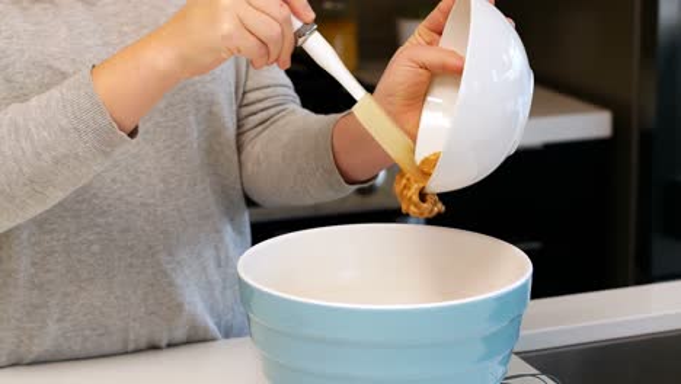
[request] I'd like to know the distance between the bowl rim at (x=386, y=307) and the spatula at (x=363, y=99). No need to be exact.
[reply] 0.2 meters
